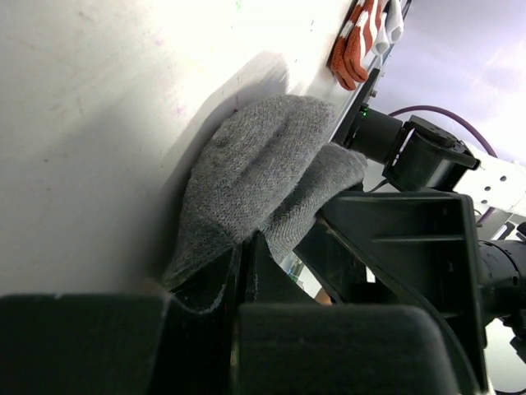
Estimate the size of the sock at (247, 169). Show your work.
True size ≈ 8.3 cm
Edges: (163, 284), (301, 97)
Apparent size = sqrt((301 - 163)^2 + (284 - 97)^2) = 232 px
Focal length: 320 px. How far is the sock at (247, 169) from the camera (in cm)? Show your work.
Distance from the camera = focal length * true size / apparent size = 320 * 8.3 / 232 = 11.4 cm
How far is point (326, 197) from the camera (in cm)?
14.9
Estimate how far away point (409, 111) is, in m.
0.702
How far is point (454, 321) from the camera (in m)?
0.164
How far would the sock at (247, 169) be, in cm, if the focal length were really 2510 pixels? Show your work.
Distance from the camera = focal length * true size / apparent size = 2510 * 8.3 / 232 = 89.8 cm
